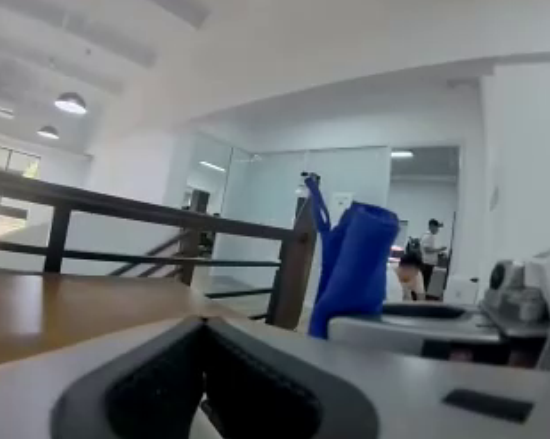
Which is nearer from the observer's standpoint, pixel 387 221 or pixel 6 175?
pixel 387 221

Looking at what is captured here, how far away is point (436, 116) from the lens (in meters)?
3.267

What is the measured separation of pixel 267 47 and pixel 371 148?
6.968 feet

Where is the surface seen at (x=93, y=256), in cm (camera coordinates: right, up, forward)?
(-65.8, -15.6, 84.8)

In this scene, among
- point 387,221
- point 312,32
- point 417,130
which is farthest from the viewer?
point 417,130

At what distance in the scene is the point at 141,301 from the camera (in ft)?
2.375

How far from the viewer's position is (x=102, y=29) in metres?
3.057

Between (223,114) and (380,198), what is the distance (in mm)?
2318

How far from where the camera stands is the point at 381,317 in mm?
178

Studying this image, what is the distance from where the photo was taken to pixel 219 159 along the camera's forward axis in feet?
15.386

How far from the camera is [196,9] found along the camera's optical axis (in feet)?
9.810

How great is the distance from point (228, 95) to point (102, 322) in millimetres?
2695

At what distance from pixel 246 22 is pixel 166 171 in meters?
2.317

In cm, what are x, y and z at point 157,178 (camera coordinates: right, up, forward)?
(-175.2, 61.1, 376.2)

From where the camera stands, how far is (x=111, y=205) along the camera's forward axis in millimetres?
850

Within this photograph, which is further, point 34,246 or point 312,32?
point 312,32

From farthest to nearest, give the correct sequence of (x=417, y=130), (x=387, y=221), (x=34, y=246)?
(x=417, y=130) → (x=34, y=246) → (x=387, y=221)

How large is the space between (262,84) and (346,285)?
2.608 meters

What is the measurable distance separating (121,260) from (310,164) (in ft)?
12.357

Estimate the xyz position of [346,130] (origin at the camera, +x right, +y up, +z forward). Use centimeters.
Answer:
(109.9, 130.0, 400.3)

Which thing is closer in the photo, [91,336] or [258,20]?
[91,336]

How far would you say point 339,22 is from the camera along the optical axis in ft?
6.489

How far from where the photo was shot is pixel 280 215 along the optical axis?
4542mm
